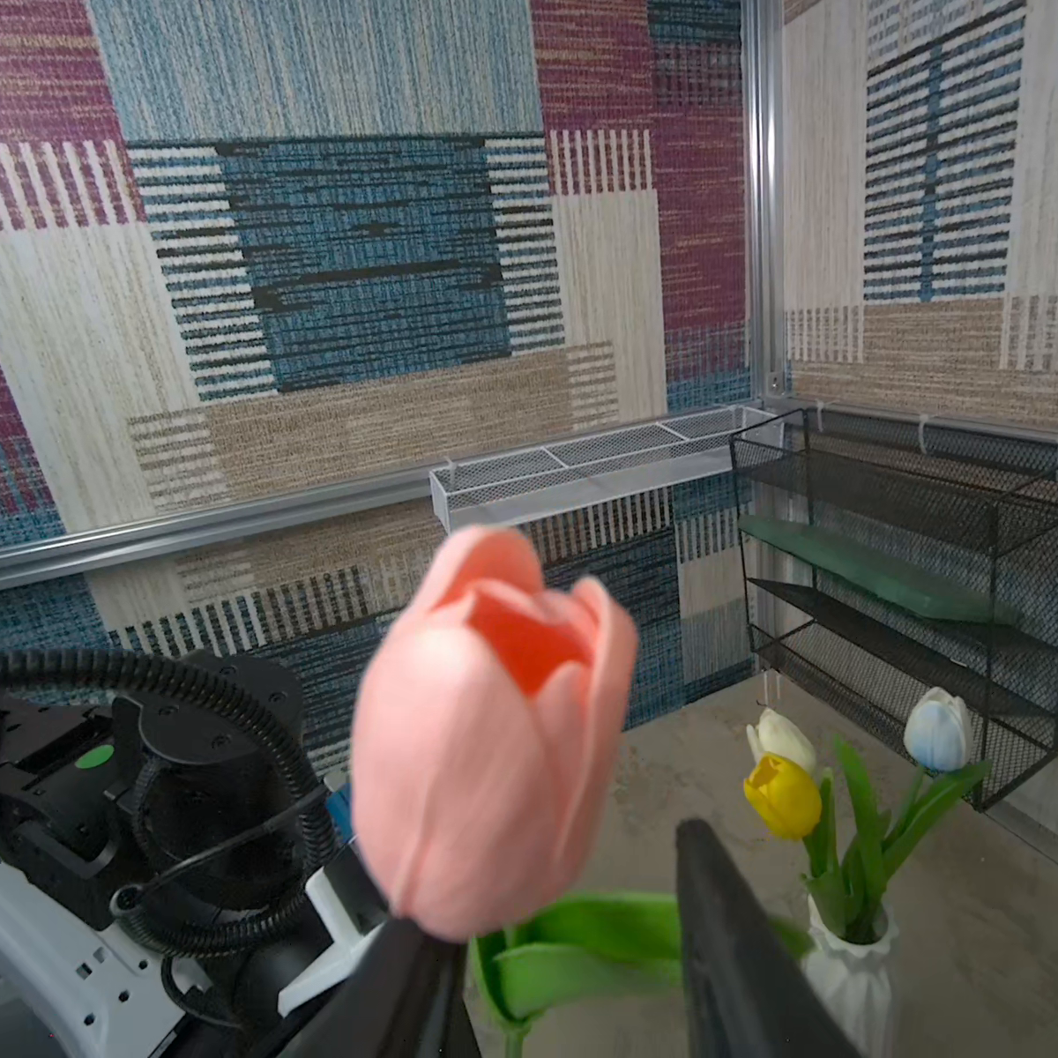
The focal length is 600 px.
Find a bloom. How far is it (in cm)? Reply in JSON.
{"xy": [940, 721], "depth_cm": 34.1}
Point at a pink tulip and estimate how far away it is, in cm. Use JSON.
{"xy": [481, 828], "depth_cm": 6.9}
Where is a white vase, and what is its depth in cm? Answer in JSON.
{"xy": [845, 972], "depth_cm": 36.8}
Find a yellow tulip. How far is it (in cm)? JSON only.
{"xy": [781, 791], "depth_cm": 30.4}
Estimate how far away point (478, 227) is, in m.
0.66
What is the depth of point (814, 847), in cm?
33.8
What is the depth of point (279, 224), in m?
0.58
